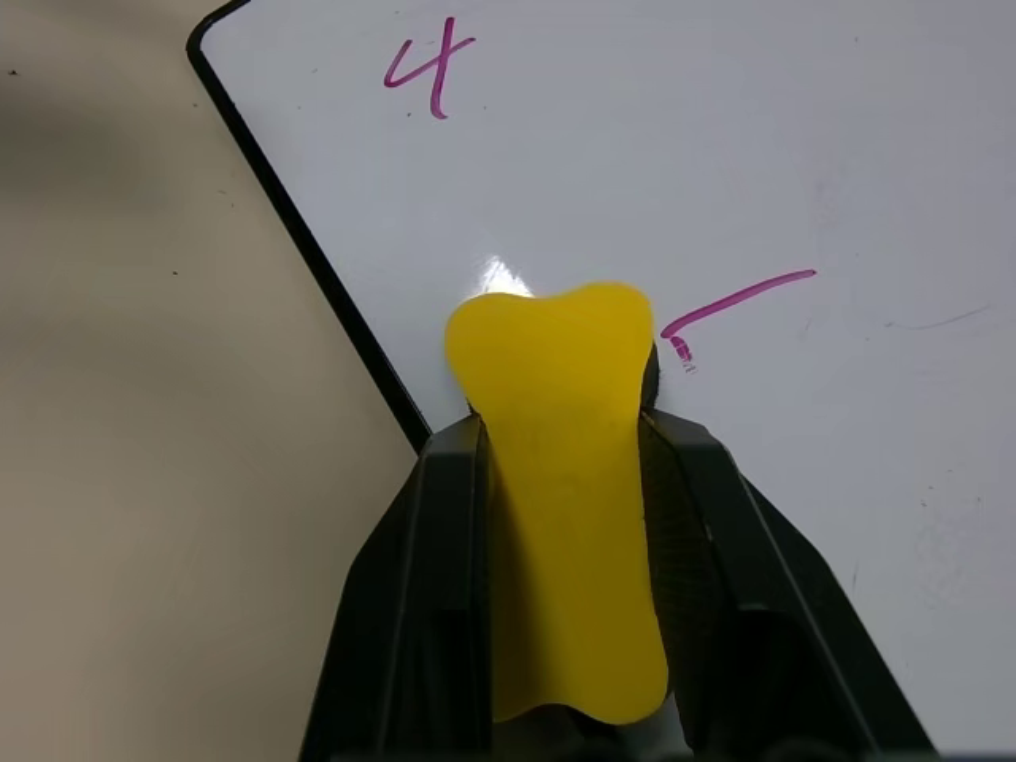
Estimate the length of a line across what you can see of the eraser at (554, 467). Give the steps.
Real size ≈ 6.0 cm
Opposite edges: (547, 298), (564, 704)
Size in pixels = √((564 - 547)² + (704 - 298)²) = 406 px
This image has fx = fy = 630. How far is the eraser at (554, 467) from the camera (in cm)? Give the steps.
Depth = focal length · real size / size in pixels = 630 · 6.0 / 406 = 9.3 cm
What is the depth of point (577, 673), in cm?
8.5
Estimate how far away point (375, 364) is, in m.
0.126
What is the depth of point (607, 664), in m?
0.085
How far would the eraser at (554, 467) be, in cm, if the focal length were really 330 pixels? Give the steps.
Depth = focal length · real size / size in pixels = 330 · 6.0 / 406 = 4.9 cm
